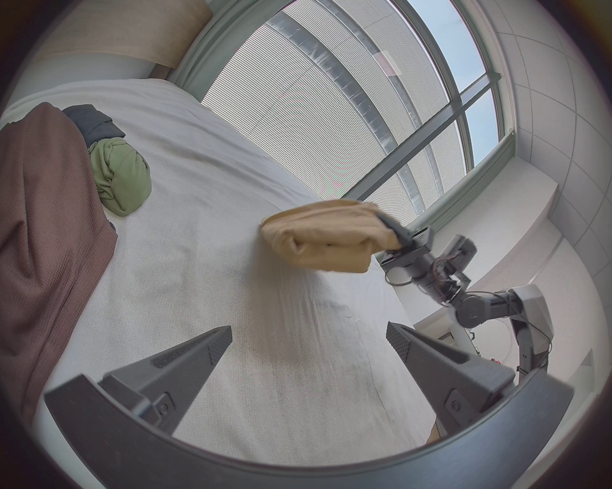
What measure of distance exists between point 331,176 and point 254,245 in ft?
3.914

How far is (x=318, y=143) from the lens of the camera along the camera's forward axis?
3.598 ft

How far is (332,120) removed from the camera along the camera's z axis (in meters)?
0.995

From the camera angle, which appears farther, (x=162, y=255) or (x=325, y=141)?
(x=325, y=141)

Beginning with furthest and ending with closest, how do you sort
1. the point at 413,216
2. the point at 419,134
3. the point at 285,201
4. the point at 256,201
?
the point at 413,216 → the point at 419,134 → the point at 285,201 → the point at 256,201

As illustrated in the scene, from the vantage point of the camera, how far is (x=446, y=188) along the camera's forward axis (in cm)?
146.8

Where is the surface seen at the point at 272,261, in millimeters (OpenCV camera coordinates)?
(-65, 31, 322)

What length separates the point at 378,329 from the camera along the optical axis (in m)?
0.467

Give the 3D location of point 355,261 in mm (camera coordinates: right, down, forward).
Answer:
(65, 22, 214)

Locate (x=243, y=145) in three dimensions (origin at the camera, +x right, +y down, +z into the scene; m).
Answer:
(-0.291, -0.464, 0.676)

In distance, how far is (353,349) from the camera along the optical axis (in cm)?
31.9

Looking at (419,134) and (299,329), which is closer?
(299,329)

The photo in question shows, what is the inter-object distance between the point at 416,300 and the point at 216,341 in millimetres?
2130

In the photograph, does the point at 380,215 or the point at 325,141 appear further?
the point at 325,141

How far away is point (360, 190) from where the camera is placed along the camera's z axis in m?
1.366

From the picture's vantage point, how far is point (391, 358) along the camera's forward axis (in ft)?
1.316

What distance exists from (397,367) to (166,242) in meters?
0.631

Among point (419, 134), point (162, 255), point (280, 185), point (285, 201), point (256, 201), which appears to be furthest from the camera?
point (419, 134)

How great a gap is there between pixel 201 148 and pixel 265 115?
78.2cm

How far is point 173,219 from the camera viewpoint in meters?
0.204

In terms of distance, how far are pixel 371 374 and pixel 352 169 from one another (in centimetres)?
138.4

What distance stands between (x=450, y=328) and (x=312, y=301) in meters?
2.475

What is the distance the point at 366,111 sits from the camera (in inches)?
38.29
